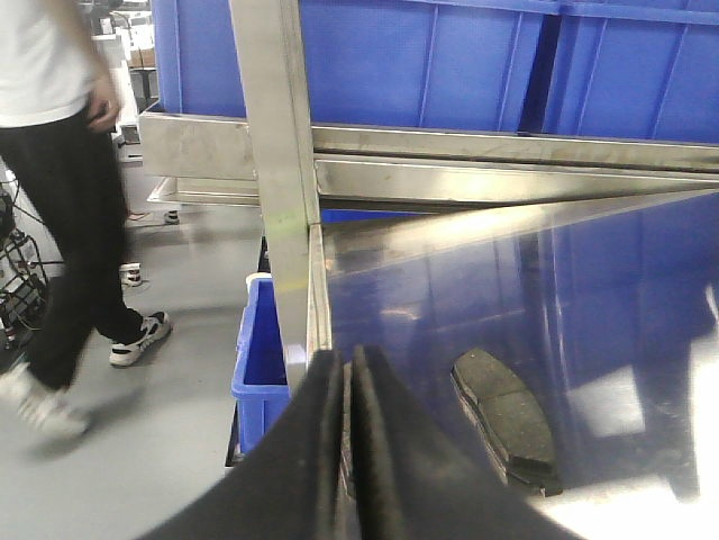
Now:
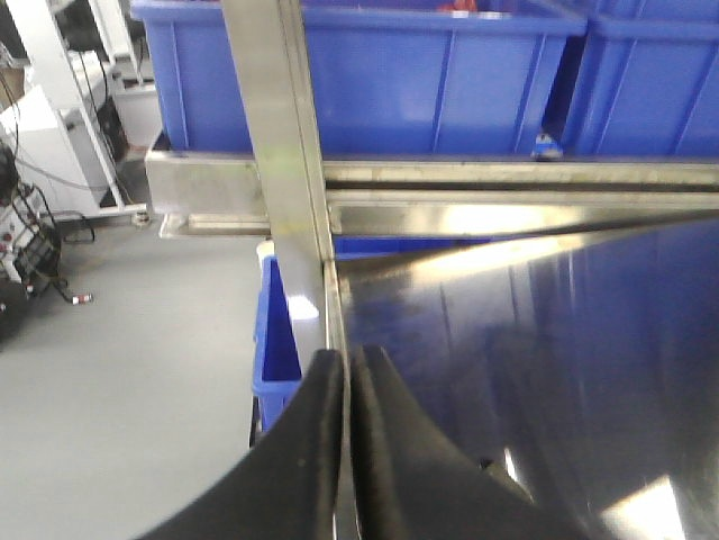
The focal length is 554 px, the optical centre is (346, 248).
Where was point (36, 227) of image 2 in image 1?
[26, 275]
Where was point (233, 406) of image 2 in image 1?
[212, 454]
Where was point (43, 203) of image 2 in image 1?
[35, 253]
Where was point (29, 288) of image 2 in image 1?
[11, 337]
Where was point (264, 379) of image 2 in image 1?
[245, 383]
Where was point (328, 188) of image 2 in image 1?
[316, 151]
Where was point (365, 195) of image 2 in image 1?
[352, 157]
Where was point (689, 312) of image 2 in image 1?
[674, 252]
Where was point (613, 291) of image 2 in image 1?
[598, 240]
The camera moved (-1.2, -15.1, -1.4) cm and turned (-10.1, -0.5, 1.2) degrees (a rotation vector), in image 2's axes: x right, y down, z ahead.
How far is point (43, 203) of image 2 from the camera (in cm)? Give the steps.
Match in image 1: (35, 253)
Lens distortion: small
With the camera's turn undone = (35, 253) rotated by (10.1, 0.5, -1.2) degrees = (36, 161)
Parallax in y = 161 − 203 = -42 px
Pixels from centre = 161 − 248 = -87 px
Depth = (focal length × move down − pixels from centre × move ahead) ÷ parallax = (554 × (-15.1) − (-87) × (-1.4)) ÷ (-42) = (-8365.4 − 121.8) ÷ (-42) = -8487.2 ÷ (-42) = 202.1 cm
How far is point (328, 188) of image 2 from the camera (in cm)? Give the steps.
Match in image 1: (316, 151)
Lens distortion: small
With the camera's turn undone = (316, 151) rotated by (10.1, 0.5, -1.2) degrees = (316, 47)
Parallax in y = 47 − 188 = -141 px
Pixels from centre = 47 − 248 = -201 px
Depth = (focal length × move down − pixels from centre × move ahead) ÷ parallax = (554 × (-15.1) − (-201) × (-1.4)) ÷ (-141) = (-8365.4 − 281.4) ÷ (-141) = -8646.8 ÷ (-141) = 61.3 cm
